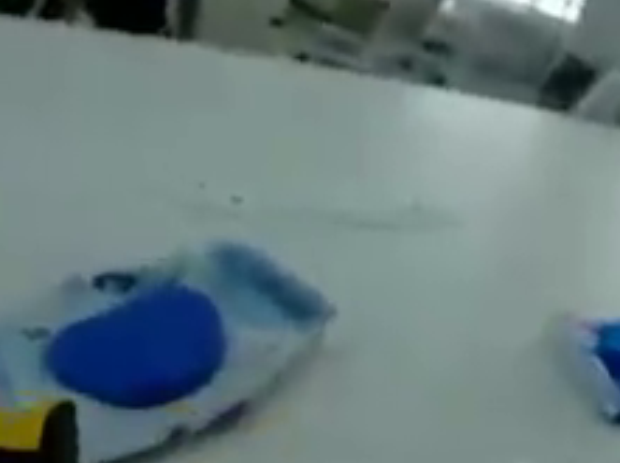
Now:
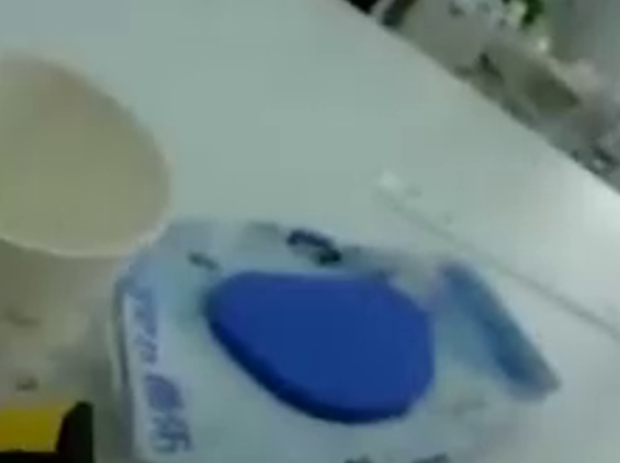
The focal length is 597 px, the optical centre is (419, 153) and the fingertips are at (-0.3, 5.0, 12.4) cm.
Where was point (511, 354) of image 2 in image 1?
[292, 299]
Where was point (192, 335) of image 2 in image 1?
[44, 388]
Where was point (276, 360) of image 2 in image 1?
[104, 381]
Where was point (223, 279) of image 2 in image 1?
[54, 337]
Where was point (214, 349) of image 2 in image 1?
[62, 391]
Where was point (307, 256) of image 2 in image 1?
[112, 291]
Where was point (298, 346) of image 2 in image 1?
[118, 363]
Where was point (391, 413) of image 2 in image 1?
[199, 383]
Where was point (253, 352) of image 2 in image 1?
[87, 381]
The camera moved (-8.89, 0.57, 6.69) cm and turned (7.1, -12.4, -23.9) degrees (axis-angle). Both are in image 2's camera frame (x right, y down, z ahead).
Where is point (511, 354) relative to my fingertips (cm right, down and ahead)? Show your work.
Same point in image 1: (292, 299)
Lens distortion: too large to triangulate
Estimated depth ~ 28.6 cm
Right of the camera ~ 4.7 cm
Down from the camera ~ 10.1 cm
Offset = (right, down, depth) - fingertips = (4.7, 10.1, 28.6) - (-0.3, 5.0, 12.4) = (5.0, 5.1, 16.2) cm
Between the fingers? no
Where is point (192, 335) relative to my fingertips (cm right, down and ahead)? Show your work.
Same point in image 1: (44, 388)
Lens distortion: too large to triangulate
Estimated depth ~ 19.1 cm
Right of the camera ~ -8.0 cm
Down from the camera ~ 6.4 cm
Offset = (right, down, depth) - fingertips = (-8.0, 6.4, 19.1) - (-0.3, 5.0, 12.4) = (-7.7, 1.4, 6.7) cm
Between the fingers? no
